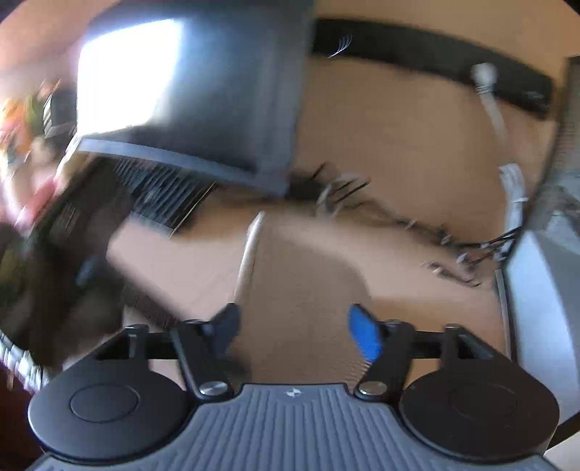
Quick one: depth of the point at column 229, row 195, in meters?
0.548 meters
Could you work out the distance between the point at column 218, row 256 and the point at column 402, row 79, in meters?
0.429 meters
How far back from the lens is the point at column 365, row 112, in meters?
0.442 meters
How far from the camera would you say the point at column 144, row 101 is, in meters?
0.417 meters
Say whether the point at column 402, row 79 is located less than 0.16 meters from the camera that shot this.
no
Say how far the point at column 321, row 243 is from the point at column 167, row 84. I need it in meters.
0.394 meters
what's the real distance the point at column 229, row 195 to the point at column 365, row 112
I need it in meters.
0.319 meters
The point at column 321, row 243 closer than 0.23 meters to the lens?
no
